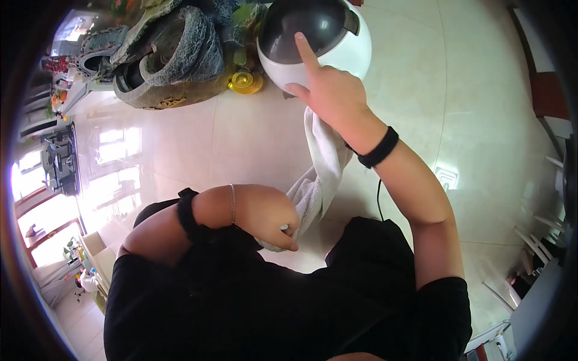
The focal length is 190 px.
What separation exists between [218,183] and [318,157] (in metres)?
0.497

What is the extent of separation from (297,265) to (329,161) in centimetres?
49.2

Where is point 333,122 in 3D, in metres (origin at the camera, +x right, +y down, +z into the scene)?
(0.052, -0.081, 0.244)

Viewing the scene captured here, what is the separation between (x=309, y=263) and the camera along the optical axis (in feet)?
2.242

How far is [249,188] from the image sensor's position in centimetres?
20.7

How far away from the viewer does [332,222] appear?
0.638m

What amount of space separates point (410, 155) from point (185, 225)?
31.9cm

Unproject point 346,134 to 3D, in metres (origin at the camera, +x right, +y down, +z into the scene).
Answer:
(0.069, -0.064, 0.242)

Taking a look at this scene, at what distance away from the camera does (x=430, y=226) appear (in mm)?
211

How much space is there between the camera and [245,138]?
2.053ft

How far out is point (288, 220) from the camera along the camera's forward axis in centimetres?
24.2

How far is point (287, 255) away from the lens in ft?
2.204

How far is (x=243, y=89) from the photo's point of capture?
1.677 feet

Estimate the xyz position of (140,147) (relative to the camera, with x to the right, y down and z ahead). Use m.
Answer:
(-3.894, -0.820, 3.353)

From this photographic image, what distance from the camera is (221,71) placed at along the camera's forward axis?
349 millimetres
